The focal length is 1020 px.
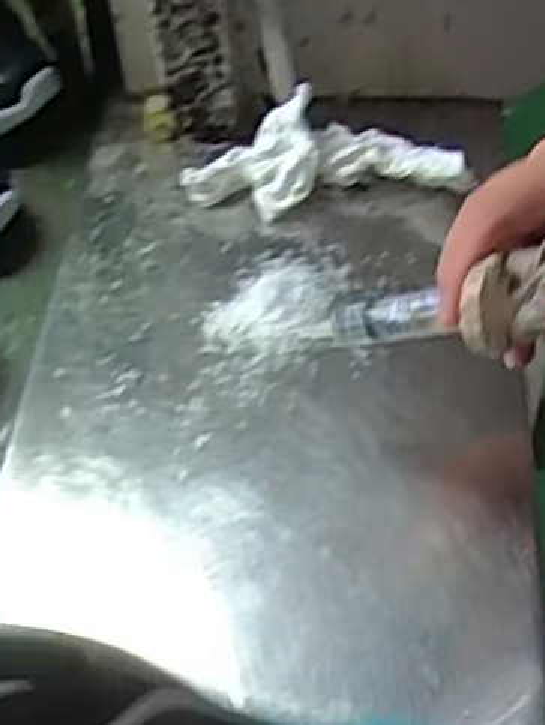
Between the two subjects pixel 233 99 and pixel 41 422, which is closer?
pixel 41 422

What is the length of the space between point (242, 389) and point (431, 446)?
0.090 m

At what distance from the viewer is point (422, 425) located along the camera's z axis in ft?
1.509

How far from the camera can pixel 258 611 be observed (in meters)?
0.397

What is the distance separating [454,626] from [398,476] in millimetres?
77

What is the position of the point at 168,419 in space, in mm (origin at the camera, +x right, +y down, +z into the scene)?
(-46, 26, 463)

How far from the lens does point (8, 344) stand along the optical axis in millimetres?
531

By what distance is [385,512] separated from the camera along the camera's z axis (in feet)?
1.410

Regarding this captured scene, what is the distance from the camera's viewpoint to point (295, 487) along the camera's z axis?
0.438 meters

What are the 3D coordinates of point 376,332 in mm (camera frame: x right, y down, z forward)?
(40, -11, 401)

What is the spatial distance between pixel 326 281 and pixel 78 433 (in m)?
0.144

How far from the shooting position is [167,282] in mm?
518

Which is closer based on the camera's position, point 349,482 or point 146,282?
point 349,482

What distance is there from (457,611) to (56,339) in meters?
0.232

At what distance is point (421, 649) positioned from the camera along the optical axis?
0.385 metres

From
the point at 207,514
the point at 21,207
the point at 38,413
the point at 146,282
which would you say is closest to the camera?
the point at 207,514

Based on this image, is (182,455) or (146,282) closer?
(182,455)

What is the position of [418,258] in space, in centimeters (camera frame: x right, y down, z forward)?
(7.3, -5.1, 51.9)

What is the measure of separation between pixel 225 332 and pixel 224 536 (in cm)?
11.2

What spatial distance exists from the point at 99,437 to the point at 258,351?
0.085 m

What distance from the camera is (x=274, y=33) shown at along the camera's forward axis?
1.847 ft

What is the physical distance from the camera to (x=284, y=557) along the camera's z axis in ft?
1.357

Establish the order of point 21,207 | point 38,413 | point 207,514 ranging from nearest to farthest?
1. point 207,514
2. point 38,413
3. point 21,207
